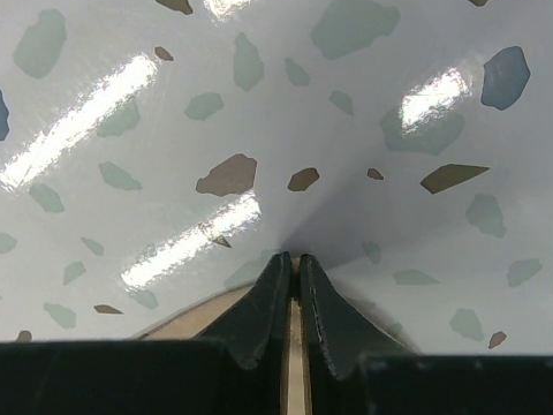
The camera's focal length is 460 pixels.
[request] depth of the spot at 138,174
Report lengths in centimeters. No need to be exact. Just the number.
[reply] 14
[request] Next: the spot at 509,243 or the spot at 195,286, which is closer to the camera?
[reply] spot at 509,243
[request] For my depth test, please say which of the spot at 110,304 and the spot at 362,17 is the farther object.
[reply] spot at 110,304
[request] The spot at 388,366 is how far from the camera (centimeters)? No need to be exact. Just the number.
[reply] 3
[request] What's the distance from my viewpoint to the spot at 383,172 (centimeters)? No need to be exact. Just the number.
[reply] 13
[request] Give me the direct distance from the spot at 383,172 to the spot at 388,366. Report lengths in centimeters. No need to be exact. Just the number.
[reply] 10
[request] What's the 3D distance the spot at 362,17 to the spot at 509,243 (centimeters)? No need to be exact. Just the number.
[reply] 8
